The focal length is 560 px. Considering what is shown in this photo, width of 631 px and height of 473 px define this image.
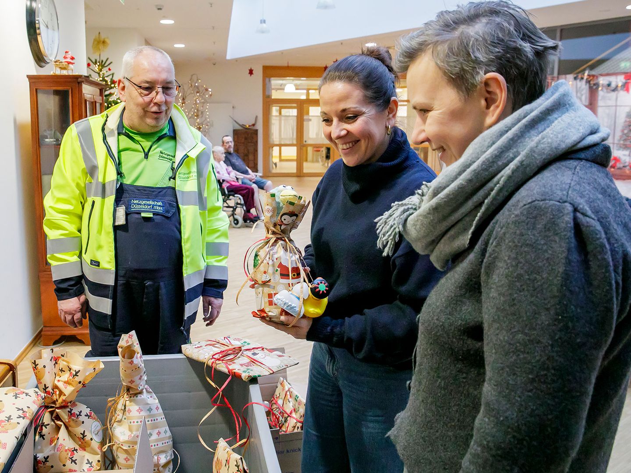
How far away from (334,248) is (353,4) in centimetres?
1067

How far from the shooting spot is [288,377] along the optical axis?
3.83 metres

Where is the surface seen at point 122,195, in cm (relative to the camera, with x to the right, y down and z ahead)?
(-79, -17, 228)

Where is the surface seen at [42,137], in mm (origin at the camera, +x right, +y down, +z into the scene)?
(-2040, -742, 4176)

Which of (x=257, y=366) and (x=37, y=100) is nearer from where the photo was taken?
(x=257, y=366)

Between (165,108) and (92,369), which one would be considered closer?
(92,369)

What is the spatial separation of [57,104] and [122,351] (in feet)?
10.9

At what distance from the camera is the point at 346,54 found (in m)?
14.7

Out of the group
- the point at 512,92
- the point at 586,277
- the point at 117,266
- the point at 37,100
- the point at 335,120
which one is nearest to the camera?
the point at 586,277

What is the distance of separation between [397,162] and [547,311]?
836 mm

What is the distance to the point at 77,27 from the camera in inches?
230

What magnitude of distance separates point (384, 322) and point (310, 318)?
20 cm

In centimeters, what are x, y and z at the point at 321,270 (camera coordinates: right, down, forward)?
(2, 10, 161)

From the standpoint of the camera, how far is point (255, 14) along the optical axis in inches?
556

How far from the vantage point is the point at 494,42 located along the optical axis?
0.87 m

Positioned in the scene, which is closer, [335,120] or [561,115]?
[561,115]

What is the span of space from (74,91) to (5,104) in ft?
1.79

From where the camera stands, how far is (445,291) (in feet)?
2.88

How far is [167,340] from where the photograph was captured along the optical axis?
2309 mm

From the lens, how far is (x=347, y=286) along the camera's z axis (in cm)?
148

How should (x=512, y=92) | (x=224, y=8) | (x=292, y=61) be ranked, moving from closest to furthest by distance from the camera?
(x=512, y=92) < (x=224, y=8) < (x=292, y=61)

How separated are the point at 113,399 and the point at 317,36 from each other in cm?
1195

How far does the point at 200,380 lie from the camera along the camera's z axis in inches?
69.2
